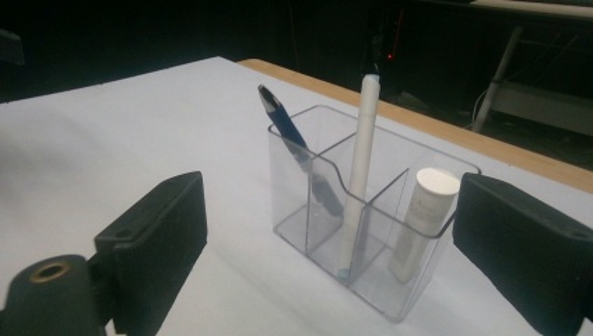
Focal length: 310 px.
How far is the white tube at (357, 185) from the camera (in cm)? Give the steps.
True size ≈ 14.5 cm
Edges: (344, 279), (373, 75)
Apparent size = √((373 − 344)² + (279 − 75)²) = 206 px
Depth = focal length × true size / apparent size = 310 × 14.5 / 206 = 21.8 cm
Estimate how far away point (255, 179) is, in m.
0.329
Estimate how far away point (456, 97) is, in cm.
176.1
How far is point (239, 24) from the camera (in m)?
1.308
